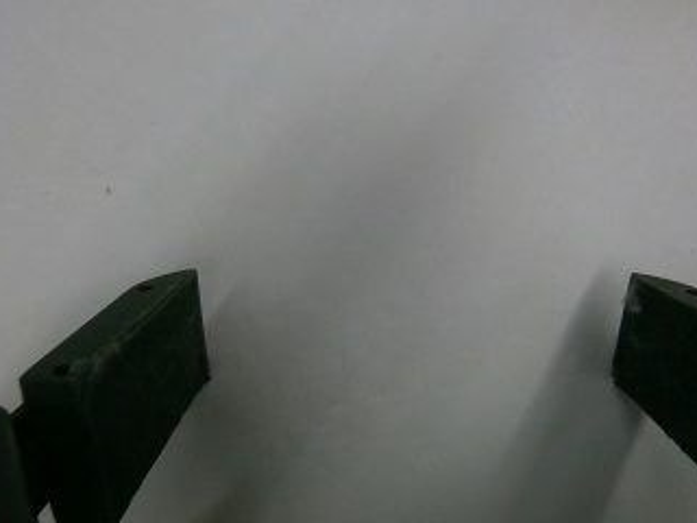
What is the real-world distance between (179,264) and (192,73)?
0.049 m

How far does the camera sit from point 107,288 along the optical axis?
105 millimetres

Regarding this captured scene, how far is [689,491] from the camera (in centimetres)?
9.0

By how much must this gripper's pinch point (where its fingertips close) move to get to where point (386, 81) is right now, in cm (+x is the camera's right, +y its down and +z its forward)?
(-0.5, -5.2, 0.3)

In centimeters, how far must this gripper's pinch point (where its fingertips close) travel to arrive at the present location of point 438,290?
1.2

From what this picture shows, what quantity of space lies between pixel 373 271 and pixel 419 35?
0.206 feet

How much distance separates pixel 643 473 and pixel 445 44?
0.350 ft

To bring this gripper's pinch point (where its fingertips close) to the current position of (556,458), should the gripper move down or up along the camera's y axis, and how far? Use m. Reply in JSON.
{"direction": "down", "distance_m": 0.032}

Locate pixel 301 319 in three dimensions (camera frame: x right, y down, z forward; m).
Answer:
(-0.010, 0.012, 0.102)

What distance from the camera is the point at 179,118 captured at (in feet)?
0.380

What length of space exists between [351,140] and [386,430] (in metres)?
0.066

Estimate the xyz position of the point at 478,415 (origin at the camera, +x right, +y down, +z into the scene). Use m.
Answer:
(0.027, 0.031, 0.095)

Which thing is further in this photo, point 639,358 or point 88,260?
point 88,260

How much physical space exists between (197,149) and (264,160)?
0.054 feet

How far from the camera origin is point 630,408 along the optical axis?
3.71 inches

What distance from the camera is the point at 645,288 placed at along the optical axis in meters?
0.079

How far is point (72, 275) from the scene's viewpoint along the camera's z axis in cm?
10.6

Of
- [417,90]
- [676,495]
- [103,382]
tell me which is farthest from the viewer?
[417,90]

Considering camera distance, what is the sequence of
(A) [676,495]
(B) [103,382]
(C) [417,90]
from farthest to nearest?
(C) [417,90] → (A) [676,495] → (B) [103,382]

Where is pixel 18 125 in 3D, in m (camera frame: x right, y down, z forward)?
(-0.080, -0.033, 0.117)

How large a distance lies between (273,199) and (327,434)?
0.053 meters

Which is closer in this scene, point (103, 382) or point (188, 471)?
point (103, 382)

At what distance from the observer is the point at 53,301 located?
105 mm

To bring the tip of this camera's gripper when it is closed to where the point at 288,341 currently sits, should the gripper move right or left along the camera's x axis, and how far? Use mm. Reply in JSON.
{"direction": "left", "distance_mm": 27}

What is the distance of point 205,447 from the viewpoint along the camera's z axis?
0.096 m

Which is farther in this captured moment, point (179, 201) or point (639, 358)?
point (179, 201)

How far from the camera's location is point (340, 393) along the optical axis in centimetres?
9.7
